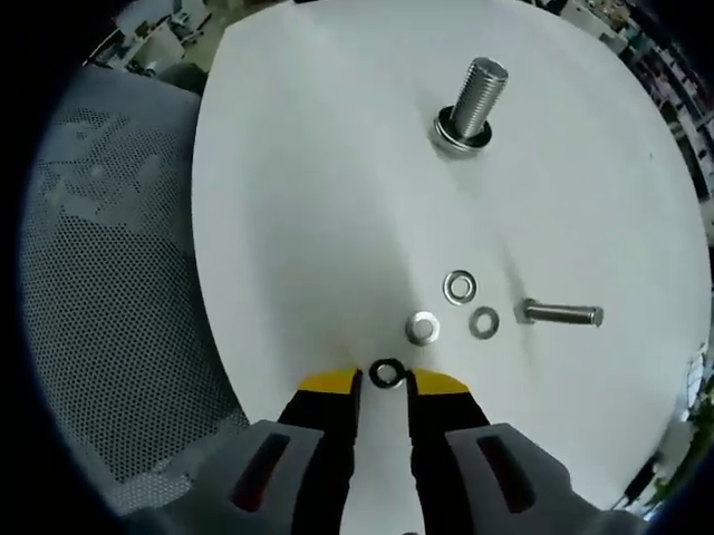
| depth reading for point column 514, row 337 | 120 mm |
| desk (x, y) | column 312, row 224 |
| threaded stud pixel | column 478, row 99 |
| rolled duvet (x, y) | No rolled duvet in view |
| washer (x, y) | column 385, row 373 |
